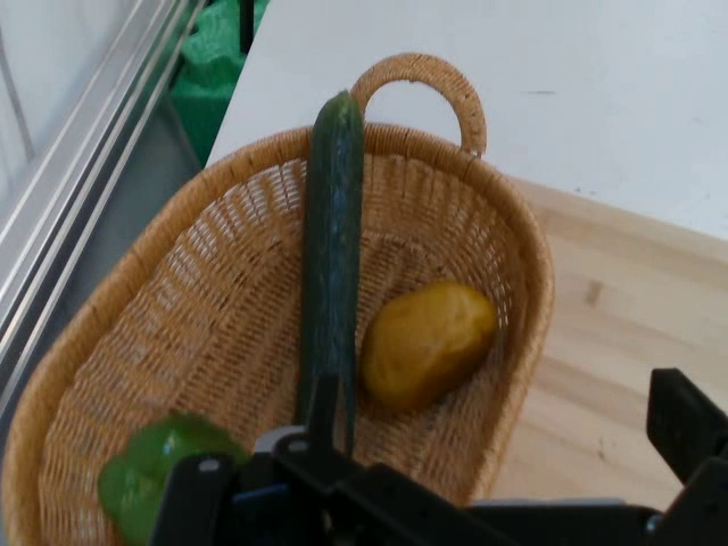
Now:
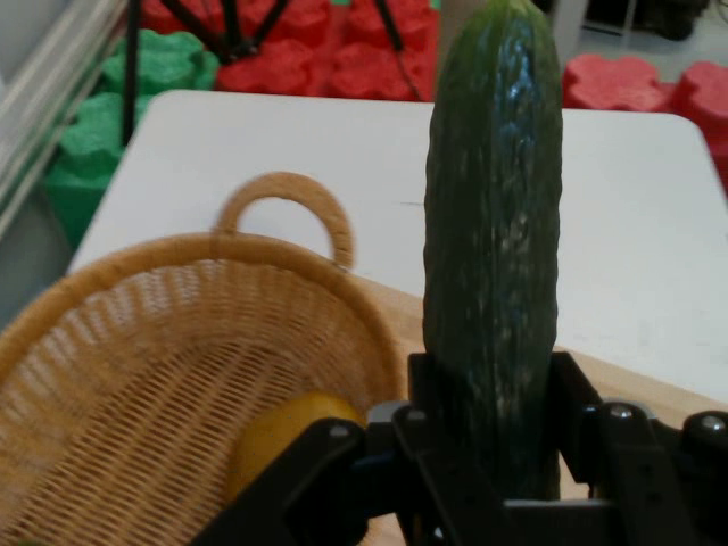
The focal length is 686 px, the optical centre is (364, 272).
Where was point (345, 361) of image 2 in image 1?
[477, 251]
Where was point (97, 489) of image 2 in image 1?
[244, 373]
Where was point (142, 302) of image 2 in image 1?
[273, 195]
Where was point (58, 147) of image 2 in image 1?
[181, 57]
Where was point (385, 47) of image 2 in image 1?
out of view
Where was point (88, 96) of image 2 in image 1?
[205, 4]
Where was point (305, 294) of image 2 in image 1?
[434, 184]
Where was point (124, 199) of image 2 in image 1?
[248, 102]
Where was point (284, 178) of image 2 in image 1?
[412, 59]
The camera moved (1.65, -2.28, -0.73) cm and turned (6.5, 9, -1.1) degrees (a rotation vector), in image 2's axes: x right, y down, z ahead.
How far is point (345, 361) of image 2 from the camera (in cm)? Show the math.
In image 1: (477, 251)
Lens distortion: small
Without the rotation = (477, 251) rotated by (-6.5, -9, 1.1) degrees = (368, 330)
Shift in y = 330 - 361 = -31 px
Pixels from centre = 330 - 272 = 58 px
Depth = (focal length · move down - pixels from centre · move ahead) / shift = (686 · (-2.28) - 58 · (-0.73)) / (-31) = (-1564.08 - (-42.34)) / (-31) = -1521.74 / (-31) = 49.1 cm
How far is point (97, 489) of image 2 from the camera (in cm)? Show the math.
In image 1: (244, 373)
Lens distortion: small
Without the rotation = (244, 373) rotated by (-6.5, -9, 1.1) degrees = (121, 457)
Shift in y = 457 - 489 = -32 px
Pixels from centre = 457 - 272 = 185 px
Depth = (focal length · move down - pixels from centre · move ahead) / shift = (686 · (-2.28) - 185 · (-0.73)) / (-32) = (-1564.08 - (-135.05)) / (-32) = -1429.03 / (-32) = 44.7 cm
